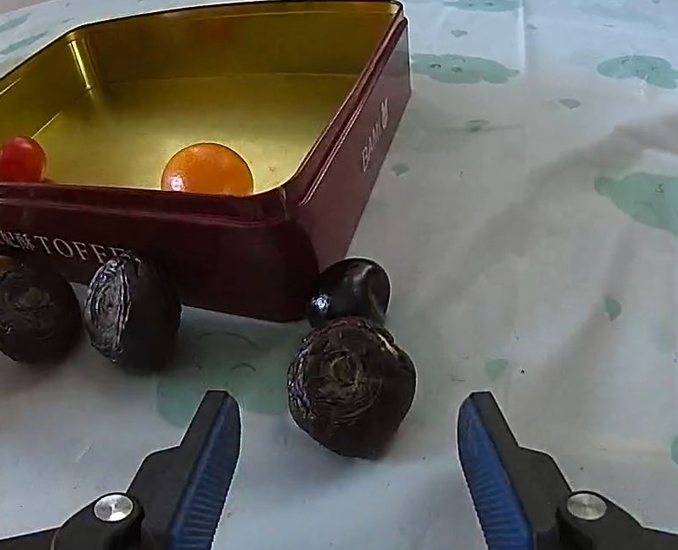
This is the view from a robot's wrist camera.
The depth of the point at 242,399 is 16 centimetres.
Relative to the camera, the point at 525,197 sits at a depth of 21 centimetres.
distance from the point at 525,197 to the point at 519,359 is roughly 8 centimetres
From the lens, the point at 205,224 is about 15 centimetres away.
